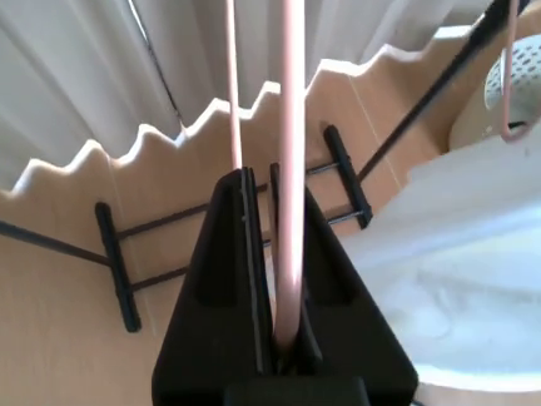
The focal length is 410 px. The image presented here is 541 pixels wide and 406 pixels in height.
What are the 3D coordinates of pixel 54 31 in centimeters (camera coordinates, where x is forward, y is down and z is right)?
(73.8, -32.9, -41.5)

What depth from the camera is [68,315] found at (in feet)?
3.746

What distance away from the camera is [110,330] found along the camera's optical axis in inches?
44.81

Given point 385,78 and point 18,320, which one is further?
point 385,78

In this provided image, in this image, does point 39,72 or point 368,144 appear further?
point 368,144

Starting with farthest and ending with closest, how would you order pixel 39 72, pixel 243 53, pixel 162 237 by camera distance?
pixel 162 237, pixel 243 53, pixel 39 72

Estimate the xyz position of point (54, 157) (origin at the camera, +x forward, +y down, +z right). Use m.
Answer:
(1.130, -0.134, -0.633)

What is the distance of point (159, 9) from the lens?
2.595 ft

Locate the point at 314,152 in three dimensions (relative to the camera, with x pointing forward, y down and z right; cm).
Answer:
(128.8, -15.8, 13.3)

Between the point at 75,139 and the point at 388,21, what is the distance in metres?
0.957

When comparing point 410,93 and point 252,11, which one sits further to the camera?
point 410,93

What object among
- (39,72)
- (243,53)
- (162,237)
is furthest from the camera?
(162,237)

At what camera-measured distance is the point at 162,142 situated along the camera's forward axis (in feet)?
4.217

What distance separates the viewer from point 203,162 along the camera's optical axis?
127.3 cm

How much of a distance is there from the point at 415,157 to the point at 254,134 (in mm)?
498

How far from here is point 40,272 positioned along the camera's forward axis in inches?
45.94

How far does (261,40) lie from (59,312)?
959mm

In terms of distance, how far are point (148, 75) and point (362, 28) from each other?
632mm

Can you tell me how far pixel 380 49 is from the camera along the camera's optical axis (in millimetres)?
1347

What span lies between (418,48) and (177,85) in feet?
2.687

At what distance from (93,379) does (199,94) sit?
2.849 feet

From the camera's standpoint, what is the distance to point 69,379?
109.7cm

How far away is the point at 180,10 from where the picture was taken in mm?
850
